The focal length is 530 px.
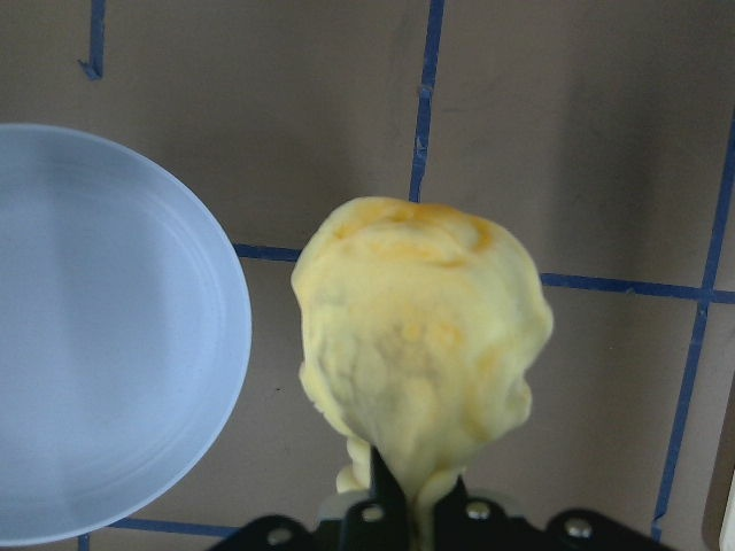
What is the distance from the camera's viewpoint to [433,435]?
127mm

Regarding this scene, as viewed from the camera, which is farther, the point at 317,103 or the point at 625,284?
the point at 625,284

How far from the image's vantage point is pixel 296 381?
16.92 inches

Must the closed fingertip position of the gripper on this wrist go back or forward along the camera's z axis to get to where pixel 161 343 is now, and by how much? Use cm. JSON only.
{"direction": "forward", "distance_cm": 22.8}

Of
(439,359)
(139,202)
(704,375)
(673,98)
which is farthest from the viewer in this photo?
(704,375)

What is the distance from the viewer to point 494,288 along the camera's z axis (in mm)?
130

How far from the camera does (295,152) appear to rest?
40.1 cm

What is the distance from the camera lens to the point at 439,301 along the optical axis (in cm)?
13.1

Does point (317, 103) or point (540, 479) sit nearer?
point (317, 103)

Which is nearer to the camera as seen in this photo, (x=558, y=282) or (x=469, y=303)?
(x=469, y=303)

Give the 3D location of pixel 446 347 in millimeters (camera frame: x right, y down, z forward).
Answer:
(18, 17, 128)

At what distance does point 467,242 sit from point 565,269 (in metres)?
0.315

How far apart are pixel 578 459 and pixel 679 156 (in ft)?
0.839

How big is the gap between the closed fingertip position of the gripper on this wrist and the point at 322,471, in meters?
0.306

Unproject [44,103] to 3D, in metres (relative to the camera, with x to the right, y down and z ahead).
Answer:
(-0.240, -0.127, 0.392)

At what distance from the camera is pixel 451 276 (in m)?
0.131

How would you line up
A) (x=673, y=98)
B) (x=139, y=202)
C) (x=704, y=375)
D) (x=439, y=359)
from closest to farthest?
1. (x=439, y=359)
2. (x=139, y=202)
3. (x=673, y=98)
4. (x=704, y=375)

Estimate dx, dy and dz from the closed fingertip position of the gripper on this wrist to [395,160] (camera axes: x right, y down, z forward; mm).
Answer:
(8, -145, 244)

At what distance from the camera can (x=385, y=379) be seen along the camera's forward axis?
13.0cm

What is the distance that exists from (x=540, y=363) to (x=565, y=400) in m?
0.038

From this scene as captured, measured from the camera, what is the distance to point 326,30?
388mm

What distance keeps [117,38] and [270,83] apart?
0.374ft

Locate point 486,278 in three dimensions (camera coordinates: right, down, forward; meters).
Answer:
(0.028, 0.001, 0.130)

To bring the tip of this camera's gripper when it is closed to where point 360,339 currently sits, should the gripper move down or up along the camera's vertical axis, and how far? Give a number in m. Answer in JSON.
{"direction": "up", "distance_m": 0.042}

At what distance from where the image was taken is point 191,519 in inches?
17.62

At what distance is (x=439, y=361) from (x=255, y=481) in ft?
1.204

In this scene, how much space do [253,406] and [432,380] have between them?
33.3 centimetres
